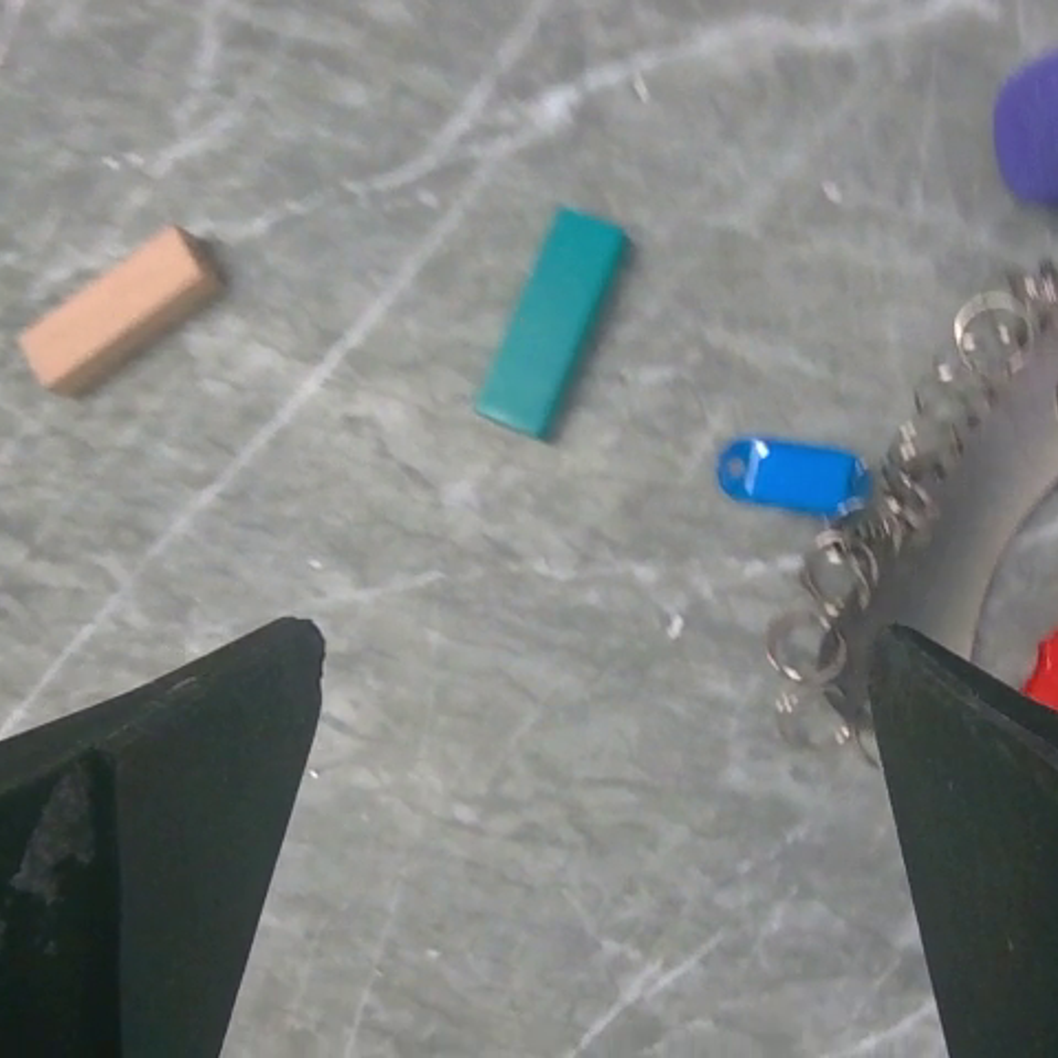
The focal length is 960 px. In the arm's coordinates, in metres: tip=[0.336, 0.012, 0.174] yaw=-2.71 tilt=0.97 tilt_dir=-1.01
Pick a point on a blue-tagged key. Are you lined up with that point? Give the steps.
Blue-tagged key: at (785, 474)
Spot straight below the gripper: (703, 625)
Error right in the image ≈ 0.028 m
Error up in the image ≈ 0.048 m
Image right, in the arm's axes = (cos(yaw), sin(yaw)) = (cos(-2.71), sin(-2.71)) = (-0.908, -0.418)
Image up, in the arm's axes = (-sin(yaw), cos(yaw)) = (0.418, -0.908)
Move = error right * image right + error up * image up = 0.028 * (-0.908, -0.418) + 0.048 * (0.418, -0.908) = (-0.005, -0.055) m
Goal = tip + move = (0.336, 0.012) + (-0.005, -0.055) = (0.331, -0.043) m
Distance to move = sqrt((-0.005)^2 + (-0.055)^2) = 0.055 m
Lined up (within 0.02 m)? 0.055 >= 0.02, so no
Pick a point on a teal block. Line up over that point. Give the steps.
Teal block: at (585, 243)
Spot straight below the gripper: (703, 625)
Error right in the image ≈ -0.038 m
Error up in the image ≈ 0.126 m
Image right, in the arm's axes = (cos(yaw), sin(yaw)) = (cos(-2.71), sin(-2.71)) = (-0.908, -0.418)
Image up, in the arm's axes = (-sin(yaw), cos(yaw)) = (0.418, -0.908)
Move = error right * image right + error up * image up = -0.038 * (-0.908, -0.418) + 0.126 * (0.418, -0.908) = (0.087, -0.099) m
Goal = tip + move = (0.336, 0.012) + (0.087, -0.099) = (0.423, -0.087) m
Distance to move = sqrt(0.087^2 + (-0.099)^2) = 0.132 m
Lined up before the move (within 0.02 m)? 0.132 >= 0.02, so no
